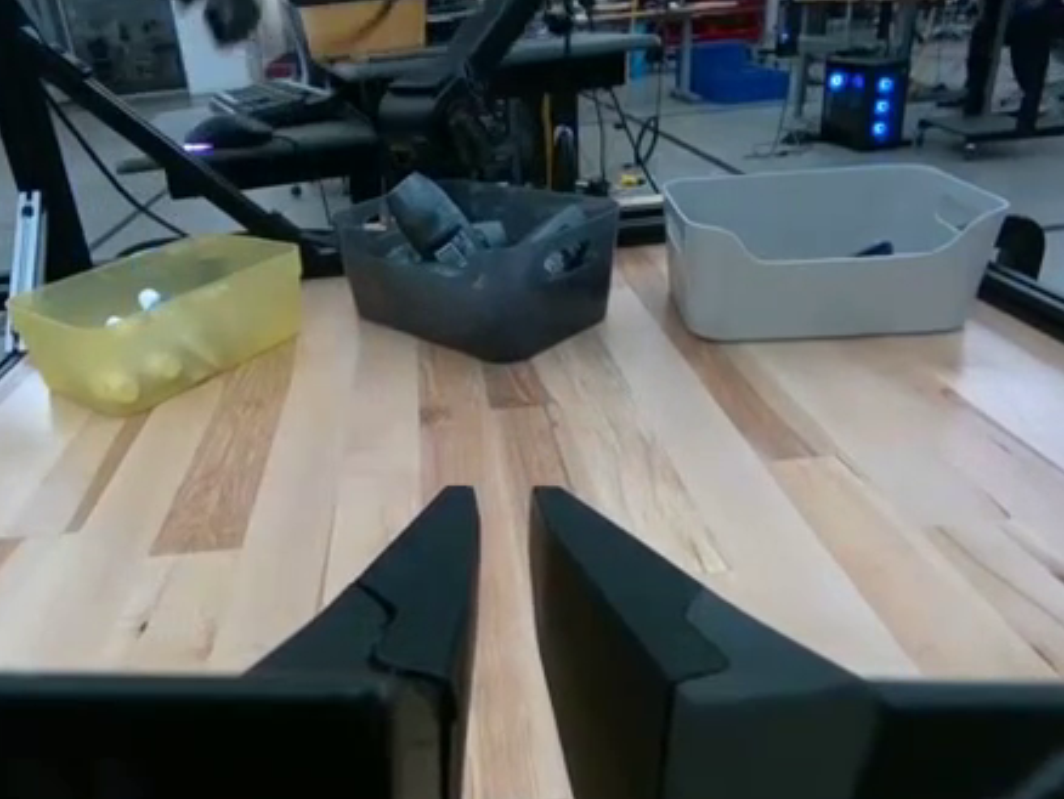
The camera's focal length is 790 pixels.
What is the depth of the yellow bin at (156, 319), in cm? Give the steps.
Real size ~ 19.7 cm
Edges: (37, 368), (300, 274)
Size in the image = sqrt((300 - 37)**2 + (368 - 274)**2) = 279 px
Distance from the camera = focal length * real size / size in the image = 790 * 19.7 / 279 = 55.8 cm
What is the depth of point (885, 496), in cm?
36.9
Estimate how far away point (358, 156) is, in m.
1.108
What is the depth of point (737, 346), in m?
0.528
